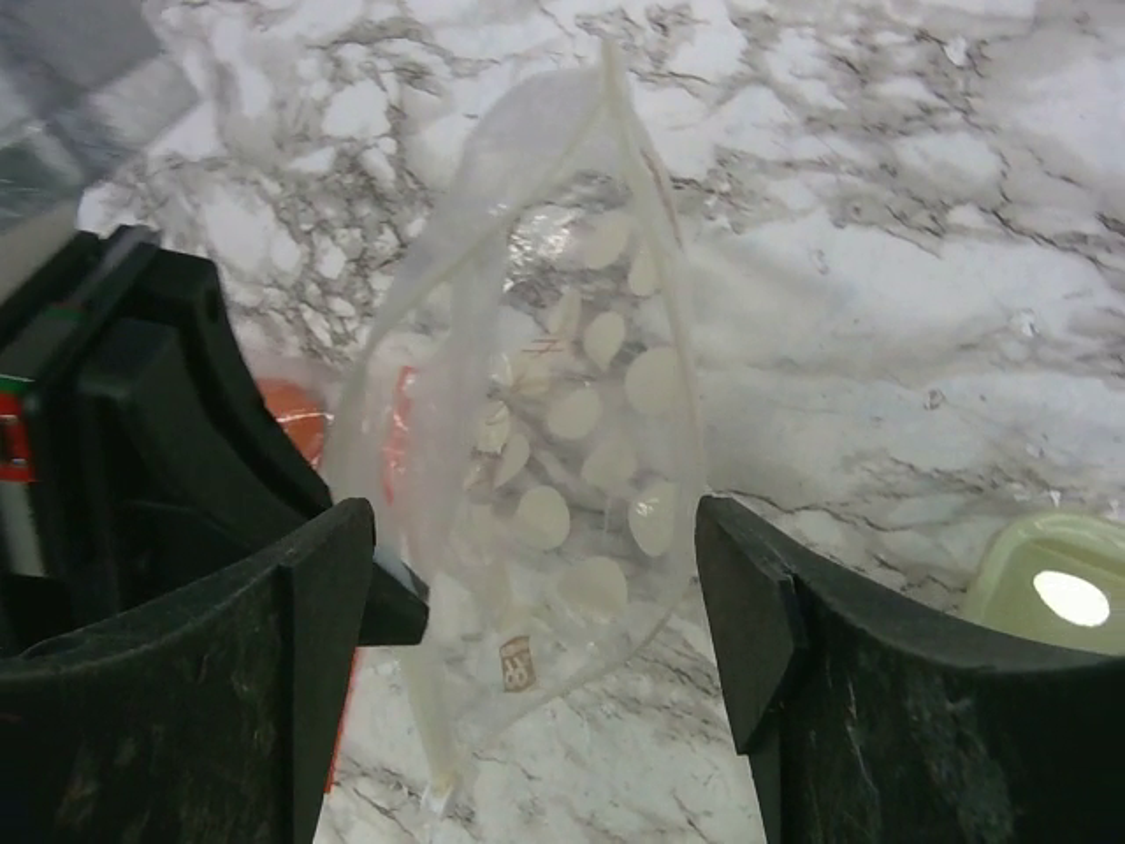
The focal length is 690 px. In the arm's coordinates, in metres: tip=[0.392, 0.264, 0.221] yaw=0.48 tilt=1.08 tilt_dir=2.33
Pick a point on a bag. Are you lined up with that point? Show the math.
Bag: pixel (517, 422)
Going straight down, the gripper lands at: (733, 513)
Offset right in the picture ≈ -0.113 m
Offset up in the picture ≈ 0.050 m
Picture right, in the arm's axes = (cos(yaw), sin(yaw)) = (cos(0.48), sin(0.48)) = (0.887, 0.462)
Picture up, in the arm's axes = (-sin(yaw), cos(yaw)) = (-0.462, 0.887)
Move = offset right × picture right + offset up × picture up = -0.113 × (0.887, 0.462) + 0.050 × (-0.462, 0.887) = (-0.123, -0.008) m
Goal = tip + move = (0.392, 0.264) + (-0.123, -0.008) = (0.269, 0.256) m
Length of the move = √((-0.123)² + (-0.008)²) = 0.123 m
Lined up (within 0.02 m)? 0.123 ≥ 0.02, so no
